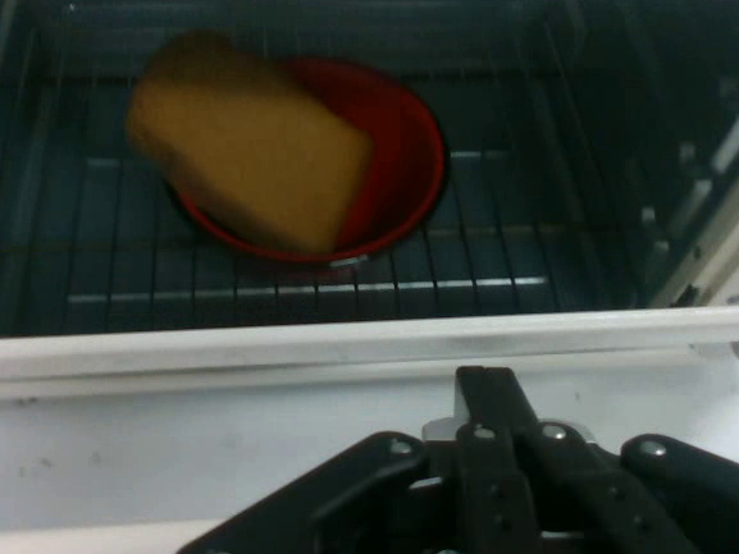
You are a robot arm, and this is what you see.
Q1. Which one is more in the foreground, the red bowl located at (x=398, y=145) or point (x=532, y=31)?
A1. the red bowl located at (x=398, y=145)

